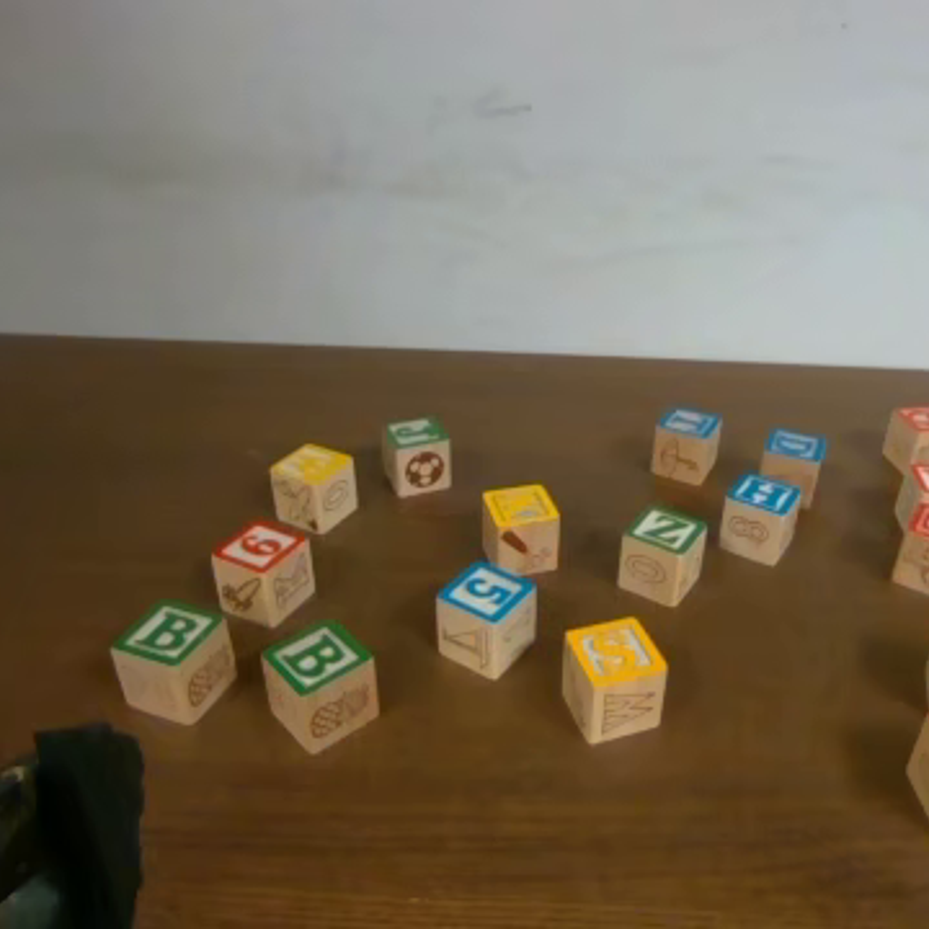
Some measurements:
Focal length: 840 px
**Question:** Ignoring left-right and up-down, how far ahead of the fingers along the gripper's axis is the yellow block @ <612, 646>, in cm?
**Answer:** 18.0 cm ahead.

**Question:** how far do I still have to push forward to be even with the cube @ <321, 667>
Report lengths in cm.
**Answer:** Estimated 16.5 cm.

**Question:** is the cube @ <321, 667> left of the jaws
Reply YES or NO.
**Answer:** YES

**Question:** How far does the yellow block @ <612, 646> sit to either side of the jaws, in cm?
**Answer:** Something like 2.2 cm to the right.

